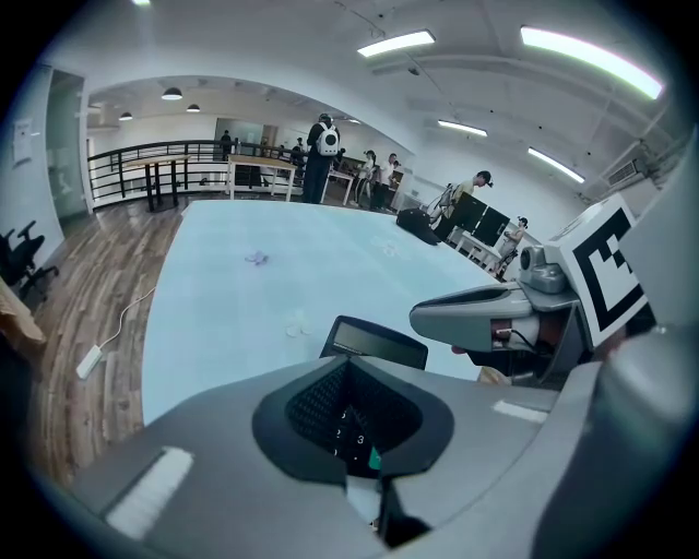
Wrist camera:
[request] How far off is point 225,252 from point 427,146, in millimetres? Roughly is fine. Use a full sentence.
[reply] The segment joining point 427,146 and point 225,252 has a length of 6270 mm.
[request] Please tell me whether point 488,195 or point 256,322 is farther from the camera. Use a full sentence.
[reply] Between point 488,195 and point 256,322, the more distant from the lens is point 488,195.
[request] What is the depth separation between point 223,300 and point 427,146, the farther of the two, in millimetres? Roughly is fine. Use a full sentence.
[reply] Point 427,146 sits deeper in the scene than point 223,300, by 3955 mm.
